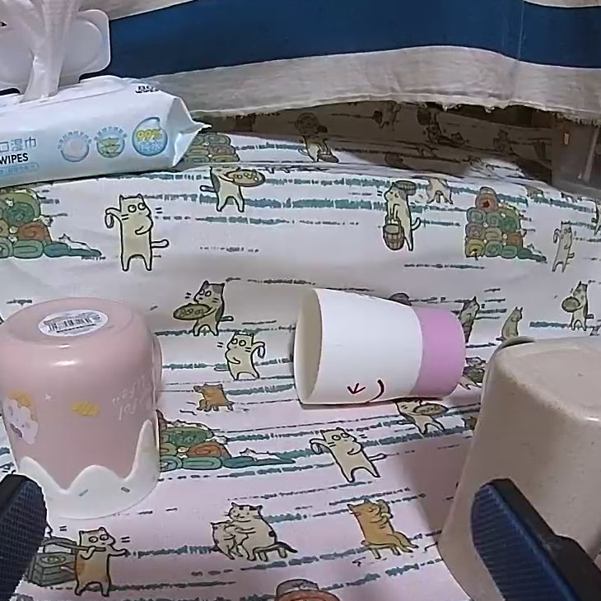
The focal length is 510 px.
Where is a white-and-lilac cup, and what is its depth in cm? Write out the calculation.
Pixel: (377, 356)
Edge pixels: (376, 403), (382, 298)
Size in the image = √((382 - 376)² + (403 - 298)²) = 105 px
Real size ≈ 7.0 cm
Depth = focal length · real size / size in the image = 510 · 7.0 / 105 = 34.0 cm
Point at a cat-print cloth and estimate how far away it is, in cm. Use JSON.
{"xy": [175, 575], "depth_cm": 20.5}
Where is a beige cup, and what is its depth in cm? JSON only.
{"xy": [554, 443], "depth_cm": 14.9}
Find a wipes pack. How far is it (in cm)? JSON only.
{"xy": [44, 146], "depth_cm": 28.9}
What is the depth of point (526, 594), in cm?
7.7
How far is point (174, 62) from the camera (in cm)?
37.0
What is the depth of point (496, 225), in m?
0.398
